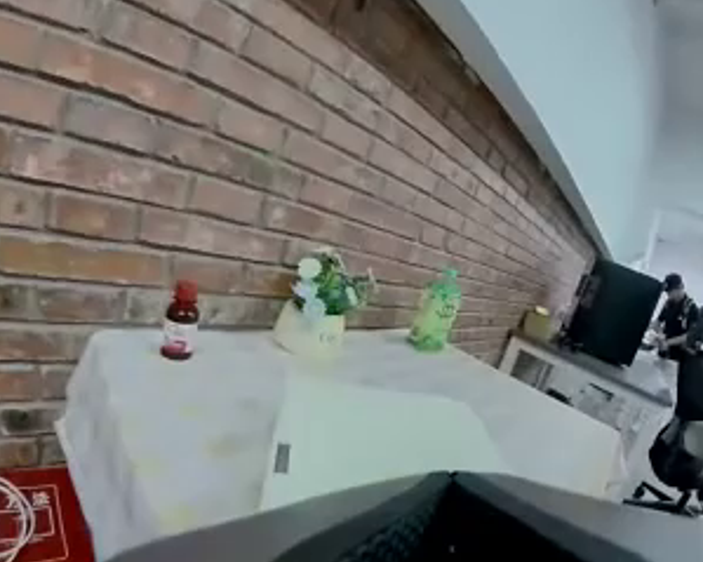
The folder @ 379,424 — depth in centimeters? Answer in a sentence. Answer: Its depth is about 35.8cm.
Point 462,212 — depth in centimeters? Answer in a sentence. Answer: Its depth is about 97.9cm.
Point 255,358 — depth in centimeters? Answer in a sentence. Answer: Its depth is about 56.4cm.
Point 478,379 — depth in centimeters? Answer in a sentence. Answer: Its depth is about 73.0cm.
